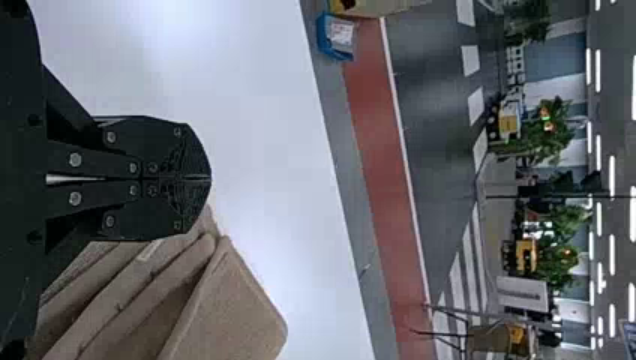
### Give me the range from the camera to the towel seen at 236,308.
30.1 cm

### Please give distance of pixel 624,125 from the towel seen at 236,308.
1012.7 cm

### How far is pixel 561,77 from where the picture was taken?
1144.5 cm

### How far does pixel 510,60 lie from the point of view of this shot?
1204.7 cm

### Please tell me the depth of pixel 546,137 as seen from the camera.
782.4 cm

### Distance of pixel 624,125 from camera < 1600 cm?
yes

